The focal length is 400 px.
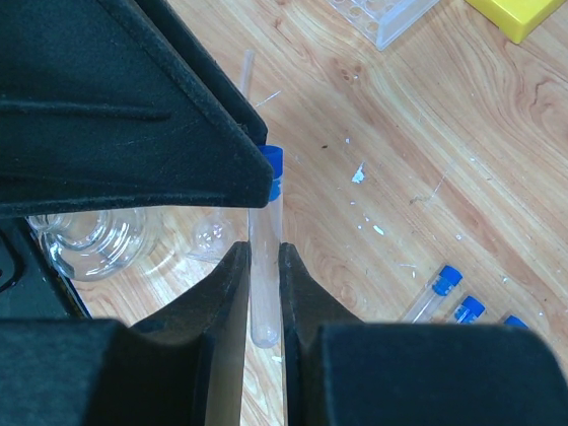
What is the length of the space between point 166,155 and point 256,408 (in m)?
0.230

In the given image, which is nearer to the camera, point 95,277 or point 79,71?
point 79,71

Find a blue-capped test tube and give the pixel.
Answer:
(267, 220)

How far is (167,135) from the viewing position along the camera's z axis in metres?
0.096

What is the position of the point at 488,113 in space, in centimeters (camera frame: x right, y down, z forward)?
(14.8, -7.2, 28.2)

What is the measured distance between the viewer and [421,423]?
0.096ft

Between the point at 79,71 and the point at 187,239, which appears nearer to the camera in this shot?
the point at 79,71

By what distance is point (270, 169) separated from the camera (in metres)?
0.108

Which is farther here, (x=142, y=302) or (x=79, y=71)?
(x=142, y=302)

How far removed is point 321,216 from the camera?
288 millimetres

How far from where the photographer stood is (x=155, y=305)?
296 millimetres

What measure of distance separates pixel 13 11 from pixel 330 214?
23.2 centimetres

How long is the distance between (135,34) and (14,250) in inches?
12.23

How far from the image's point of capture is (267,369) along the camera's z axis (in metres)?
0.277

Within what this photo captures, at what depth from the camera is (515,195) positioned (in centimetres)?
27.0

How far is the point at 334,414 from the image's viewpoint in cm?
3.1

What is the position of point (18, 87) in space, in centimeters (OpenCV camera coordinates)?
(-5.7, -2.7, 8.3)

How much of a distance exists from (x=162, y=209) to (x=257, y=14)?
17.8 centimetres
